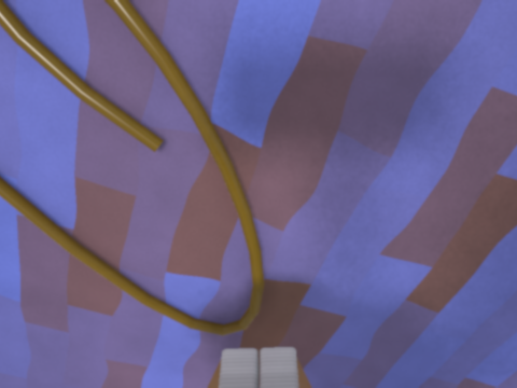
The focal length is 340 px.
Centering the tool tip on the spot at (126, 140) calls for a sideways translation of 0.044 metres left.
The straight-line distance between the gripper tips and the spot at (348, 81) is 0.087 metres.
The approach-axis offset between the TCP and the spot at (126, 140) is 0.048 metres.
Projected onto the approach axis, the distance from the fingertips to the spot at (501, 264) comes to 0.041 metres.
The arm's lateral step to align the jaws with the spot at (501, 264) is 0.098 metres right.
